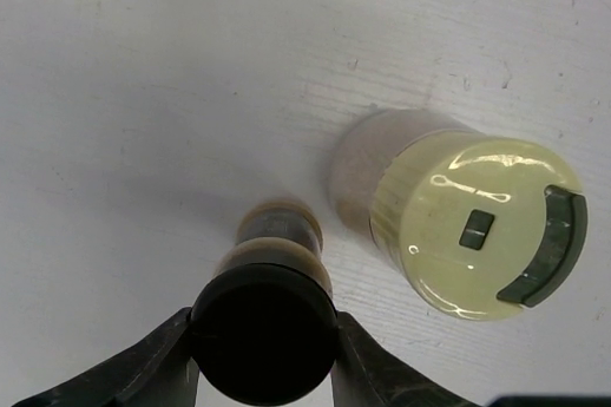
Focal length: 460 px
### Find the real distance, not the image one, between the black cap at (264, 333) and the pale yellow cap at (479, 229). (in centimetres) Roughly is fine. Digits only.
6

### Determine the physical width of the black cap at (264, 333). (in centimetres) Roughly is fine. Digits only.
4

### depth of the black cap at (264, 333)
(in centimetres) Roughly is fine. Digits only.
12

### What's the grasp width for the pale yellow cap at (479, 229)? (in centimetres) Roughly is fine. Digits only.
4

